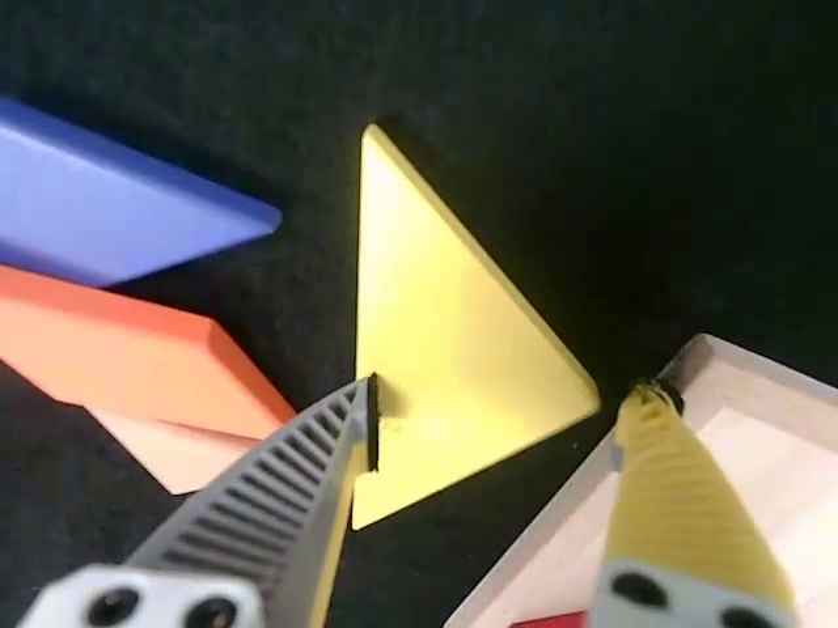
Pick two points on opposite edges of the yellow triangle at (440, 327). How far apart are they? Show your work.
True span ≈ 3.8 cm
Endpoints: (356, 326), (551, 330)
Span in pixels = sqrt((551 - 356)^2 + (330 - 326)^2) = 195 px
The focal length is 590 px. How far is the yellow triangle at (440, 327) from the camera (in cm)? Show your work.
Distance from the camera = focal length * true span / span in pixels = 590 * 3.8 / 195 = 11.5 cm
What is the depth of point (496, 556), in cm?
15.4
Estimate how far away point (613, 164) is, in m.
0.10
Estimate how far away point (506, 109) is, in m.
0.10
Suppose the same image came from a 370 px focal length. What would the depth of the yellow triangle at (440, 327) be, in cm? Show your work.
Distance from the camera = focal length * true span / span in pixels = 370 * 3.8 / 195 = 7.2 cm
